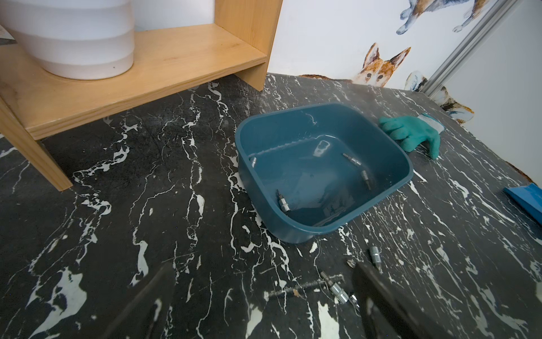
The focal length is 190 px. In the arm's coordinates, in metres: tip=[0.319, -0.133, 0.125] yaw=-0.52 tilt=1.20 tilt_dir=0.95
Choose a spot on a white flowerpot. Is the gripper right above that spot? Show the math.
White flowerpot: at (76, 36)
Going straight down, the gripper lands at: (236, 306)
Offset right in the picture: about -0.179 m
Offset up in the picture: about 0.173 m
Picture right, in the arm's axes = (cos(yaw), sin(yaw)) = (cos(-0.52), sin(-0.52)) = (0.868, -0.497)
Picture up, in the arm's axes = (-sin(yaw), cos(yaw)) = (0.497, 0.868)
Move = offset right * picture right + offset up * picture up = -0.179 * (0.868, -0.497) + 0.173 * (0.497, 0.868) = (-0.069, 0.239) m
New position = tip + move = (0.319, -0.133) + (-0.069, 0.239) = (0.250, 0.106) m
Distance to move = sqrt((-0.069)^2 + 0.239^2) = 0.249 m
Lined up (within 0.02 m)? 0.249 >= 0.02, so no
